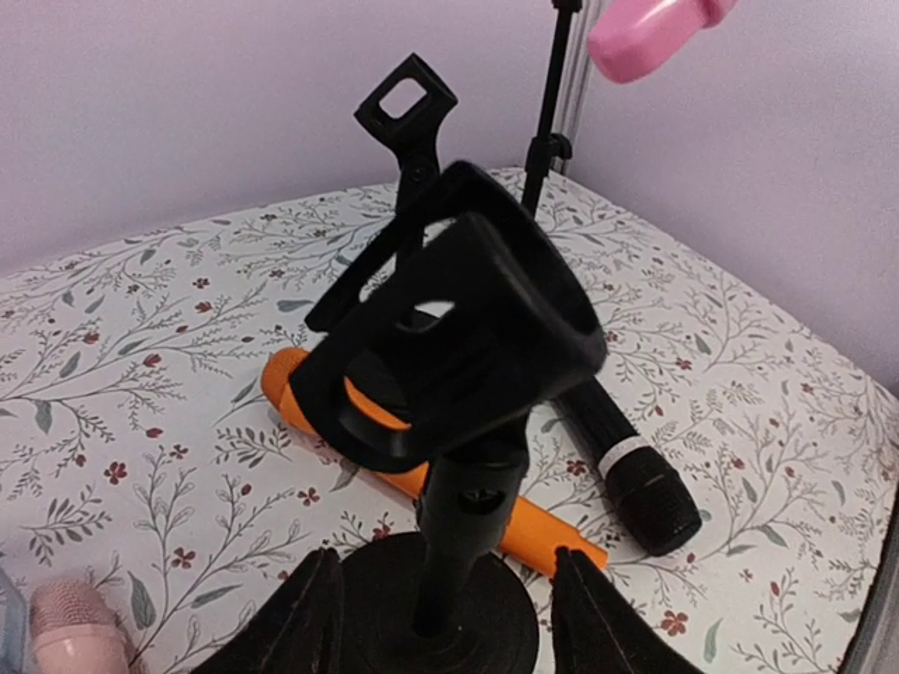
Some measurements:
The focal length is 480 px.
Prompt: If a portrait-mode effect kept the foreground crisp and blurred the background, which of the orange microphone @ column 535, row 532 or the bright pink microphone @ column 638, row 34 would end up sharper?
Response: the bright pink microphone

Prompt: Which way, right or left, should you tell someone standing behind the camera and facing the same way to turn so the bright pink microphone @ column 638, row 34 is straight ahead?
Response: right

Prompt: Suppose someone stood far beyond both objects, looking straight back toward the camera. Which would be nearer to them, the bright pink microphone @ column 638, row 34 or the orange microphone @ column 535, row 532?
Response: the orange microphone

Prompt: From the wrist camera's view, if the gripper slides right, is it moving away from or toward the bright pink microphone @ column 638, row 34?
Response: toward

